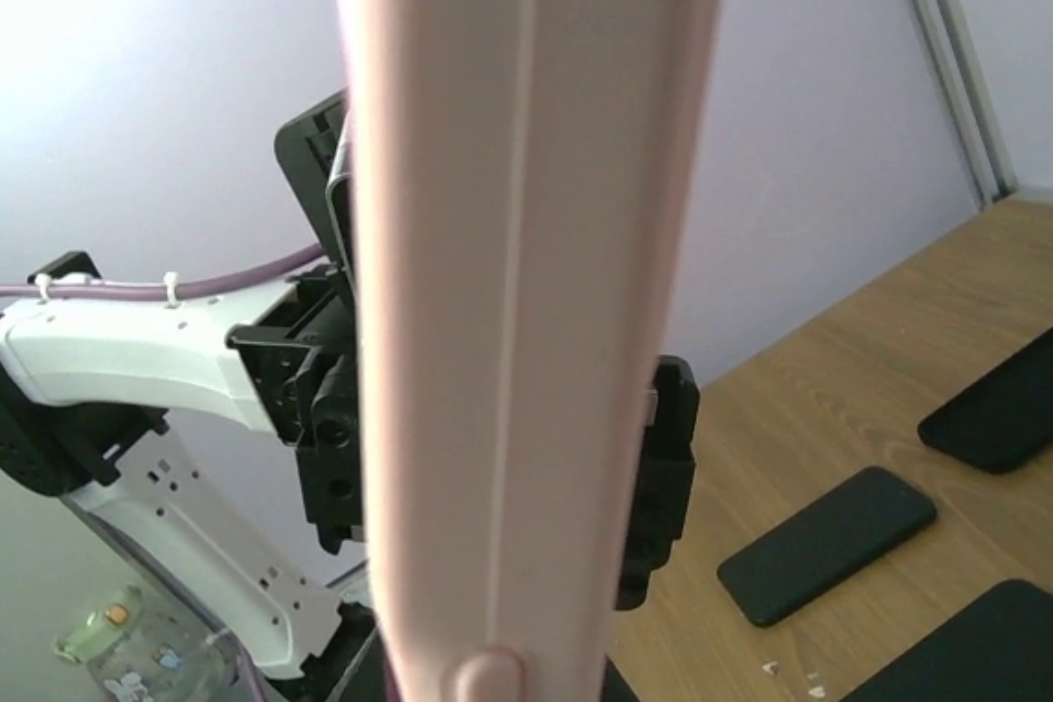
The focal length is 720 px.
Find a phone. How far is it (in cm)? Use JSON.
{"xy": [866, 517], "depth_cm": 50.4}
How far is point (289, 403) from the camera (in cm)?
30.0
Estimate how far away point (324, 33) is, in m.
0.658
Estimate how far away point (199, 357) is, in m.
0.322
